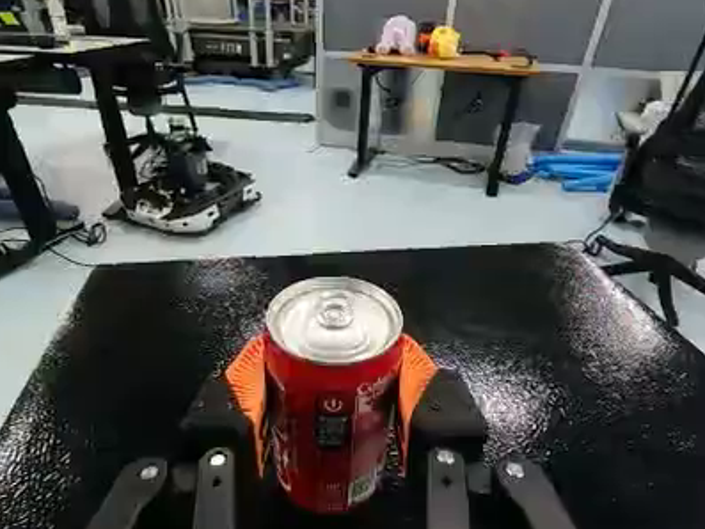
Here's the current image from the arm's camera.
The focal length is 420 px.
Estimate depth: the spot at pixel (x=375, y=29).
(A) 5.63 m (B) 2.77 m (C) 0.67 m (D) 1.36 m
B
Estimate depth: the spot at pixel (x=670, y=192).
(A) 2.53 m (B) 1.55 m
B
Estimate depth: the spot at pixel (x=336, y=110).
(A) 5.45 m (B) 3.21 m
B
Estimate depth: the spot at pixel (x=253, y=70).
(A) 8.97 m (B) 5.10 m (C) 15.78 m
B
